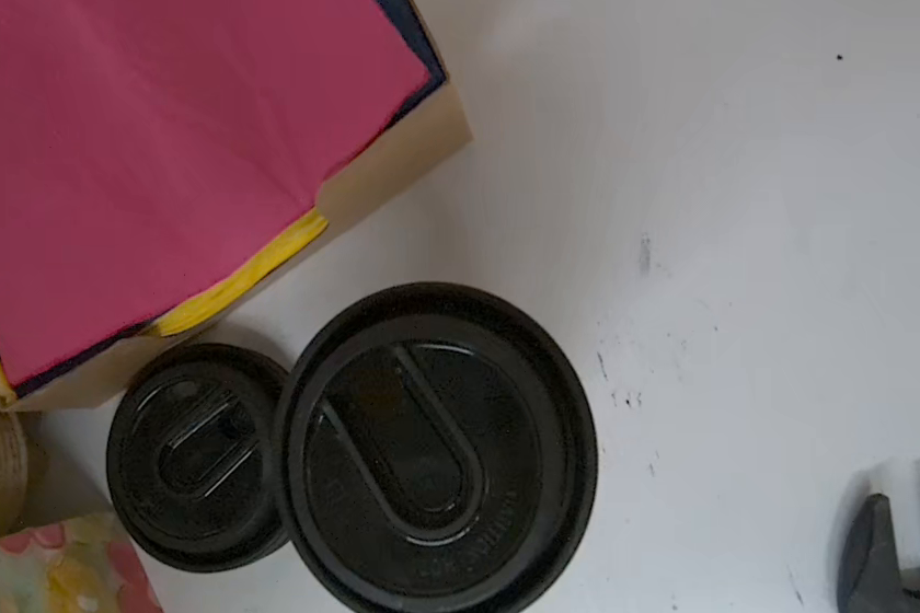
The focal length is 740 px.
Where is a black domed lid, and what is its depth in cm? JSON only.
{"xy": [435, 417], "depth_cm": 18.9}
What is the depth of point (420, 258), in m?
0.31
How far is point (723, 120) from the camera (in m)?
0.29
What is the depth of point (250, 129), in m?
0.26
